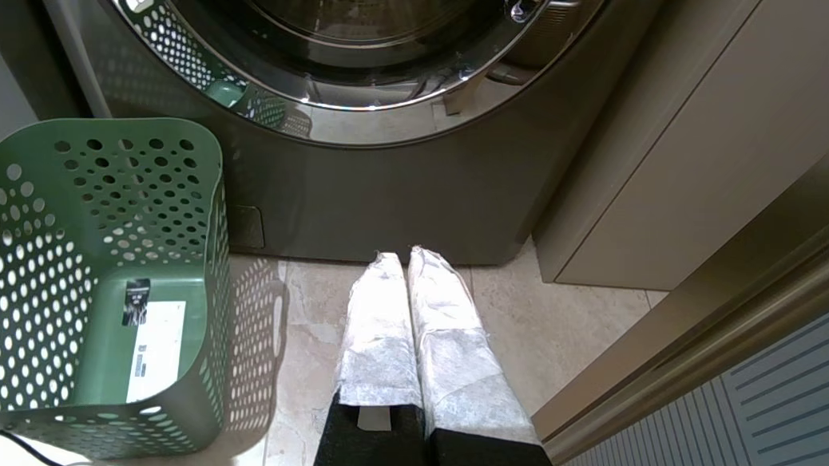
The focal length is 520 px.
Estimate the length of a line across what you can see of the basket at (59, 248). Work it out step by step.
Real size ≈ 39.5 cm
Opposite edges: (58, 120), (61, 447)
Size in pixels = √((61 - 58)² + (447 - 120)²) = 327 px
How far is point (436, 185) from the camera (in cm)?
74.9
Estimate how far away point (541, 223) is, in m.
0.943
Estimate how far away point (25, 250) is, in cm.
65.6
